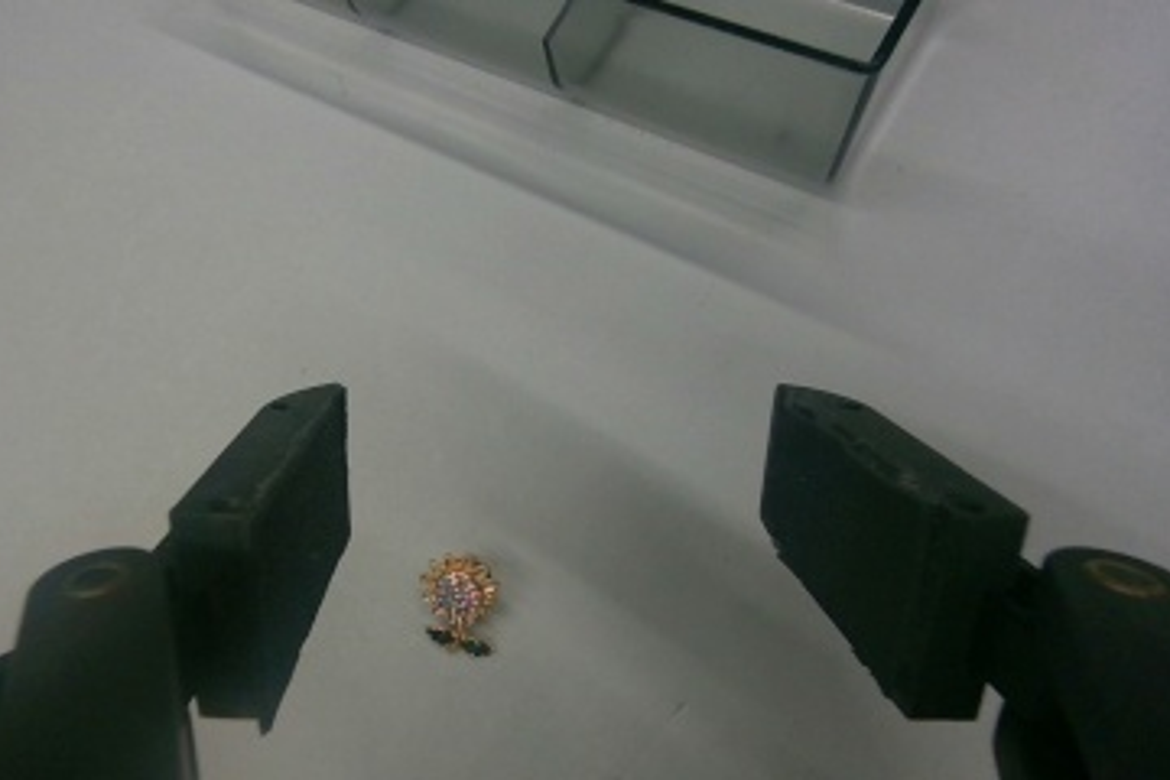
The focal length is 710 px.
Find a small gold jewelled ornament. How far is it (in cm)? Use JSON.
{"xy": [456, 580], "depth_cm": 14.2}
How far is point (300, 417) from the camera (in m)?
0.087
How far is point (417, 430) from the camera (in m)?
0.154
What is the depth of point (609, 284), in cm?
15.2
